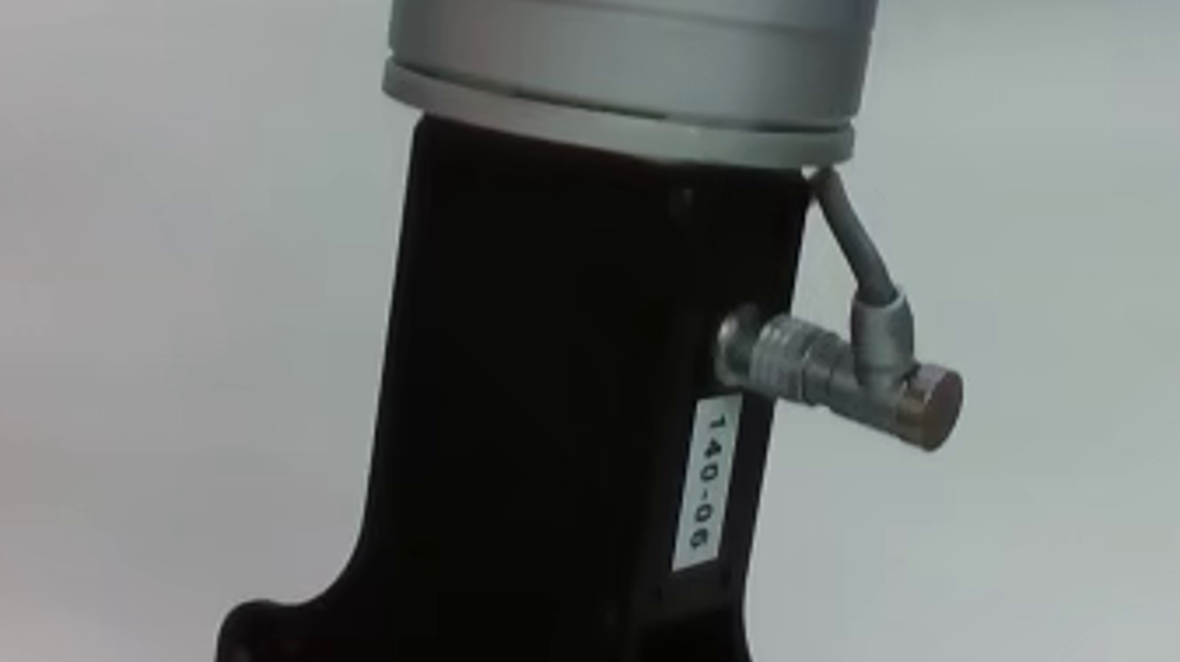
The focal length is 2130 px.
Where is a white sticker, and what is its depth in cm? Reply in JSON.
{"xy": [719, 411], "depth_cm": 21.7}
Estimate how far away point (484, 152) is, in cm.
21.3
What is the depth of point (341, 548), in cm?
42.6
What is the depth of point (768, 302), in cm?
21.8
